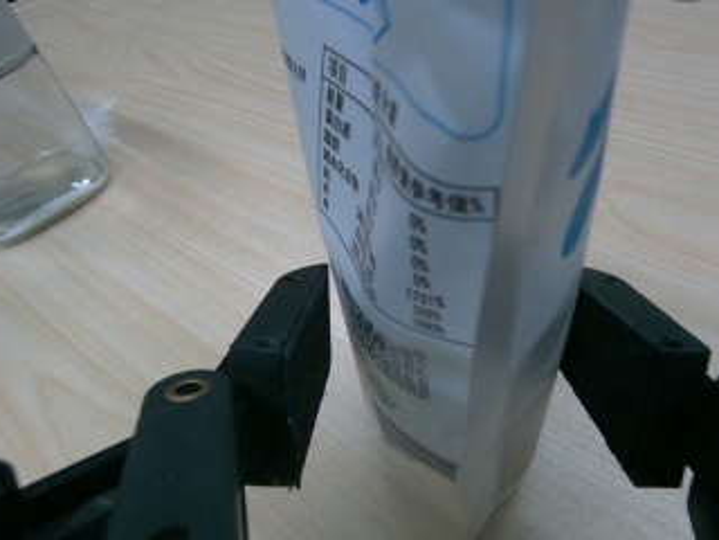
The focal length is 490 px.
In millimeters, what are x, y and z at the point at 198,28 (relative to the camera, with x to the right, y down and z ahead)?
(-126, -191, 397)

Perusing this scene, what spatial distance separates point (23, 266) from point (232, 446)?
0.21 metres

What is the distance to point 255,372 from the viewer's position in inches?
2.81

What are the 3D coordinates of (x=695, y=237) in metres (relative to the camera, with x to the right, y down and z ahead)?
(0.132, -0.013, 0.179)

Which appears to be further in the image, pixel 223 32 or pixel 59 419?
pixel 223 32

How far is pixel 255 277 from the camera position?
20.0 centimetres

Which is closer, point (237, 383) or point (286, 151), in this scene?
point (237, 383)

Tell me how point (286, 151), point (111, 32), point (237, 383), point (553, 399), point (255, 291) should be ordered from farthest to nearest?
point (111, 32) → point (286, 151) → point (255, 291) → point (553, 399) → point (237, 383)

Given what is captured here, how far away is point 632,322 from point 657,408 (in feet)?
0.04

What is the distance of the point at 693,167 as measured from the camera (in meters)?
0.21

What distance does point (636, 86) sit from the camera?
25.9 centimetres

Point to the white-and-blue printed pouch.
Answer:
(457, 226)

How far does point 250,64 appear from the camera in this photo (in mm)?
339

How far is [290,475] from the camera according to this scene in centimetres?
7.6

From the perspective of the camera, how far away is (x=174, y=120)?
29.9 centimetres

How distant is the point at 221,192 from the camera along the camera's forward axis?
0.24 metres

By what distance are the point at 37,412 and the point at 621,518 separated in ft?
0.60

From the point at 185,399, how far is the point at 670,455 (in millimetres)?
71
